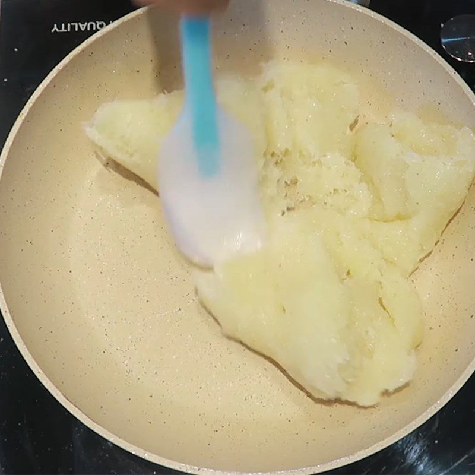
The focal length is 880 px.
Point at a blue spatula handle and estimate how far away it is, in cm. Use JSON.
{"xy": [200, 92], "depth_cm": 45.8}
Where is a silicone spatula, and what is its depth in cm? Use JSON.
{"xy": [208, 166], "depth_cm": 46.7}
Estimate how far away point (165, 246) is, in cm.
48.7
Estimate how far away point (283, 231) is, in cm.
45.0
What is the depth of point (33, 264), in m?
0.472
